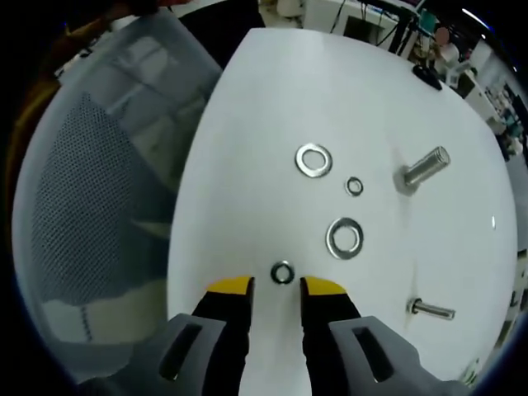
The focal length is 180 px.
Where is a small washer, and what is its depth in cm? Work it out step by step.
Location: (319, 172)
Endpoints: (300, 147), (326, 173)
Size in the image = sqrt((326 - 300)^2 + (173 - 147)^2) = 37 px
Actual size: about 3.4 cm
Depth = focal length * actual size / size in the image = 180 * 3.4 / 37 = 16.5 cm
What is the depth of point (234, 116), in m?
0.174
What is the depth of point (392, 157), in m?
0.157
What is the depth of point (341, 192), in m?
0.147
